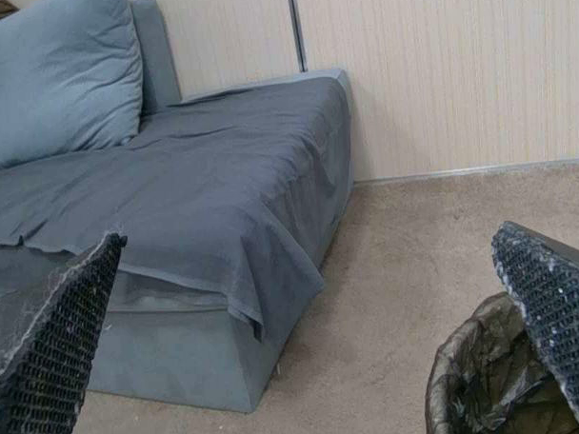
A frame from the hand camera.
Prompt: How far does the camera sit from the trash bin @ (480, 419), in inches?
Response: 19.0 in

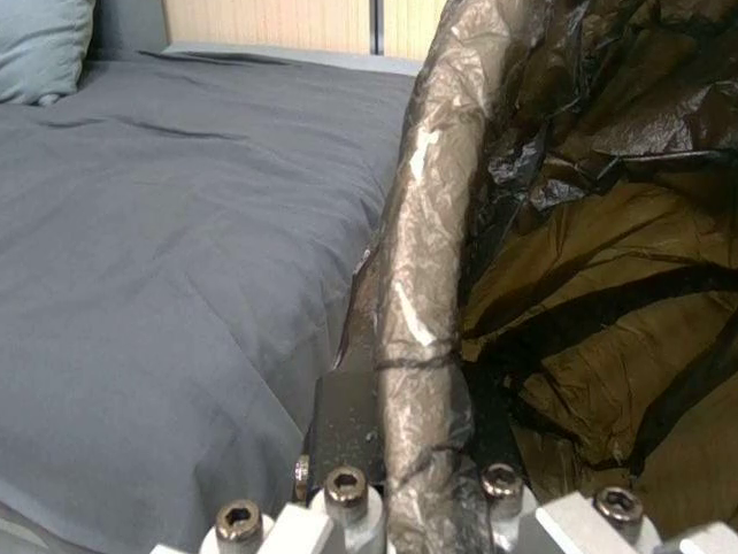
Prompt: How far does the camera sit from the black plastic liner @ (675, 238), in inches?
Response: 7.4 in

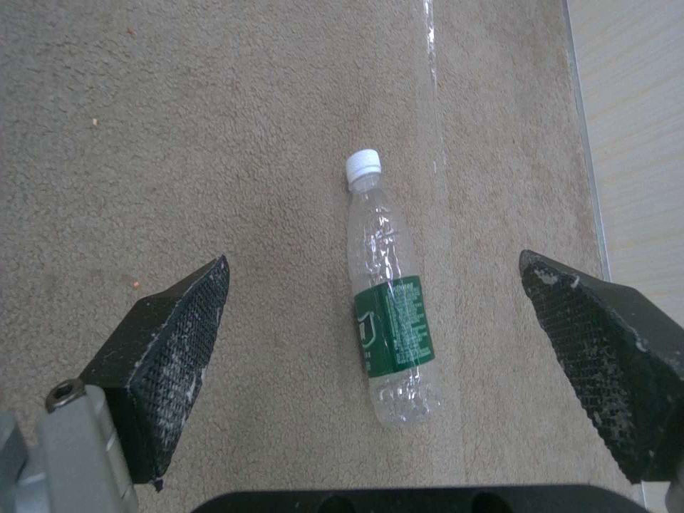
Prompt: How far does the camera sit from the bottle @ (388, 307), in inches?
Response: 10.7 in

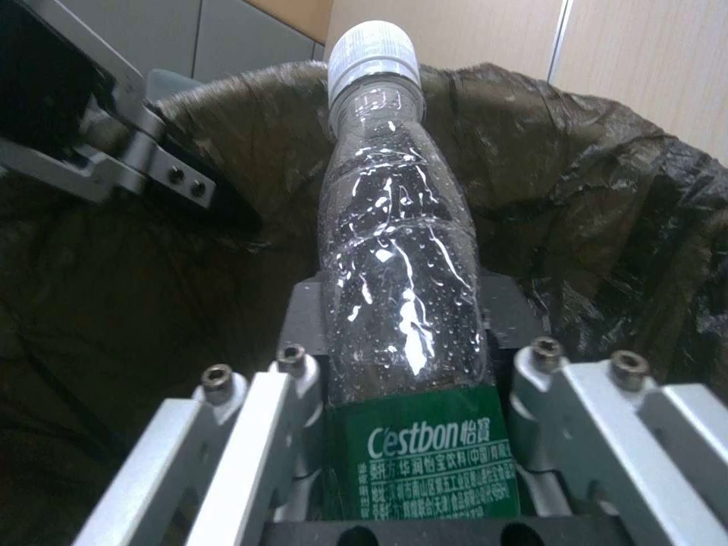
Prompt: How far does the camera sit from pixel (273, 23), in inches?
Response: 67.7 in

